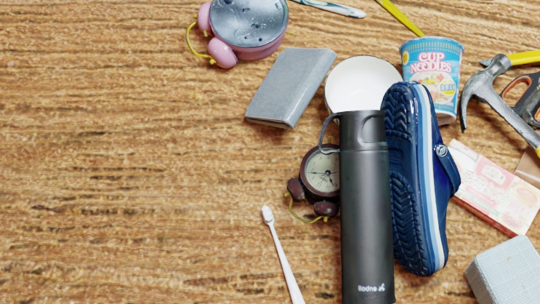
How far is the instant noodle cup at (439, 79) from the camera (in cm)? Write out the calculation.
Edge pixels: (439, 36), (439, 124)
Physical size ≈ 12.8 cm
Size in pixels = 124 − 36 = 88 px
Focal length ≈ 670 px
Distance = focal length × physical size ÷ size in pixels = 670 × 12.8 ÷ 88 = 97.5 cm
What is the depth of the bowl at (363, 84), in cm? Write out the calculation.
Edge pixels: (325, 80), (403, 80)
Physical size ≈ 11.2 cm
Size in pixels = 403 − 325 = 78 px
Distance = focal length × physical size ÷ size in pixels = 670 × 11.2 ÷ 78 = 96.2 cm
